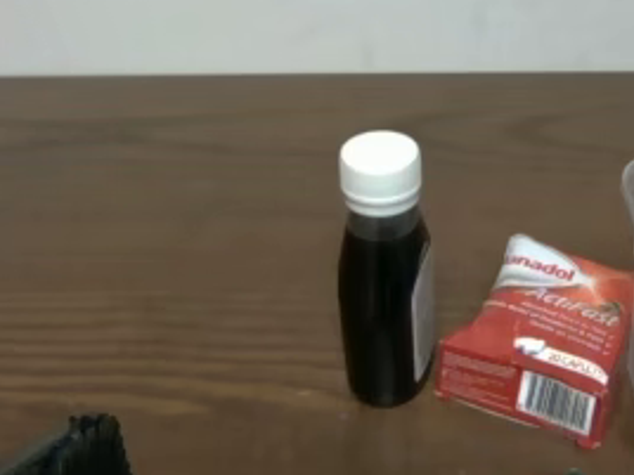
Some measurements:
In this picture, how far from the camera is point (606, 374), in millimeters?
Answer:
284 millimeters
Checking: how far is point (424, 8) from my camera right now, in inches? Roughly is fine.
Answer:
23 inches
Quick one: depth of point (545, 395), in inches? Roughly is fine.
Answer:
12 inches
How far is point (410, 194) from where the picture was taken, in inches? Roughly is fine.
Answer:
11 inches
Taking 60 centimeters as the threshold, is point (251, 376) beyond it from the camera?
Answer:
No
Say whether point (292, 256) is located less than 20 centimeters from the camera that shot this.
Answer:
No
